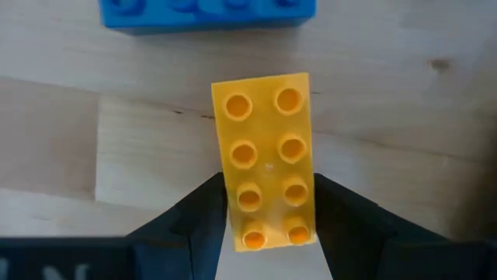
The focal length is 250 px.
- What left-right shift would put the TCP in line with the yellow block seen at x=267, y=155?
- left 0.4 centimetres
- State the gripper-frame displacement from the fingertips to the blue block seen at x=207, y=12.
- left 2.2 centimetres, up 6.5 centimetres, back 1.4 centimetres
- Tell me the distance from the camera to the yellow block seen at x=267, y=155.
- 8.4 centimetres
